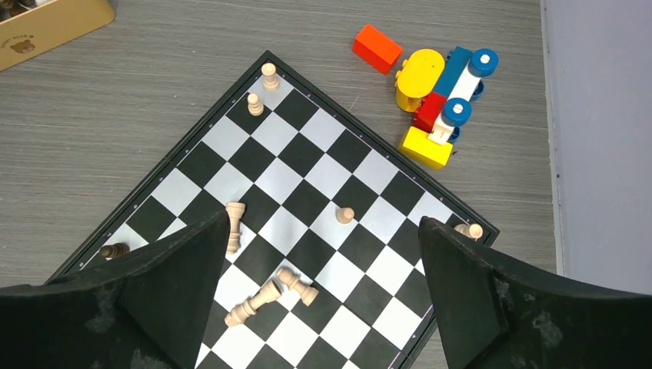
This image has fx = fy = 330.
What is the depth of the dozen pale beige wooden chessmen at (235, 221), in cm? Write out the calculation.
Real size ≈ 4.7 cm
Opposite edges: (235, 202), (235, 251)
Size in pixels = 251 - 202 = 49 px
Distance from the camera = focal length * real size / size in pixels = 330 * 4.7 / 49 = 31.7 cm
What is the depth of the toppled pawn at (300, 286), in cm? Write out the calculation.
Real size ≈ 4.2 cm
Opposite edges: (280, 268), (313, 299)
Size in pixels = sqrt((313 - 280)^2 + (299 - 268)^2) = 45 px
Distance from the camera = focal length * real size / size in pixels = 330 * 4.2 / 45 = 30.8 cm
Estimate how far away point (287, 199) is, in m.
0.335
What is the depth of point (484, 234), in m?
0.345
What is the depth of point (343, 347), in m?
0.313
